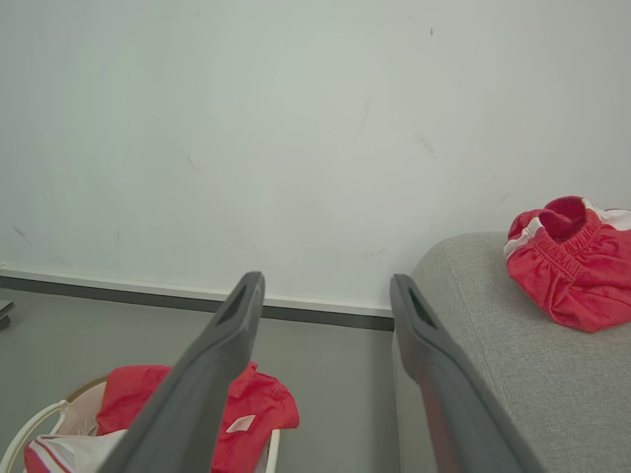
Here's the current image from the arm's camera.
- Please verify whether the lens is less than 36cm from the spot at (70, 73). (Y/N)
- N
- How far is the seat near (569, 395) to the spot at (623, 83)? Round it.
- about 52cm
- What's the range from the camera to the seat near (569, 395)? Round it.
- about 22cm
- Is it the case that the spot at (294, 253) is closer to the camera than the spot at (514, 92)? (Y/N)
- N
- Camera-to-spot at (407, 239) range? Round it.
- about 64cm
- Range to the spot at (623, 83)? Round it.
- about 46cm
- Say how far the spot at (294, 253) is from the spot at (305, 446). Round it.
- about 37cm
- How far does the spot at (340, 38) lie from the point of view of this shot? Round it.
- about 51cm
